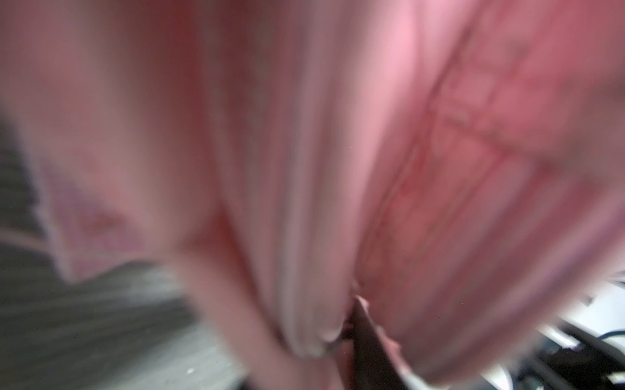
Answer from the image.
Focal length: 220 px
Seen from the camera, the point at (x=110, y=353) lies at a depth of 2.3 inches.
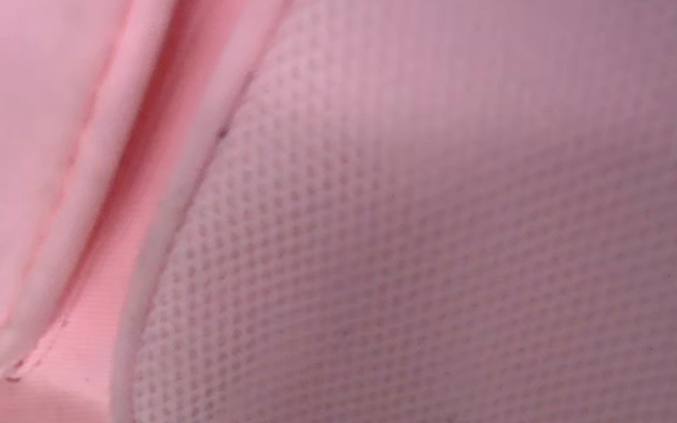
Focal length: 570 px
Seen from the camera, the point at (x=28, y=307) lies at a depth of 3.7 inches.
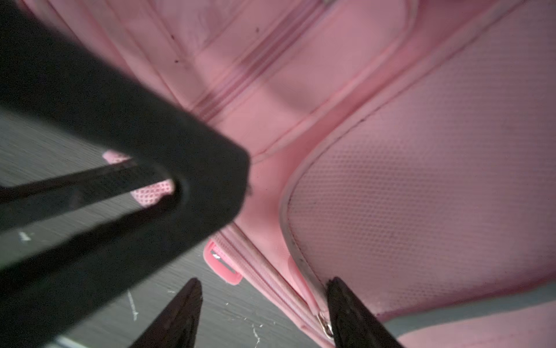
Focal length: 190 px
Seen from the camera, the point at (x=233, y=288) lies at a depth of 7.9 inches.
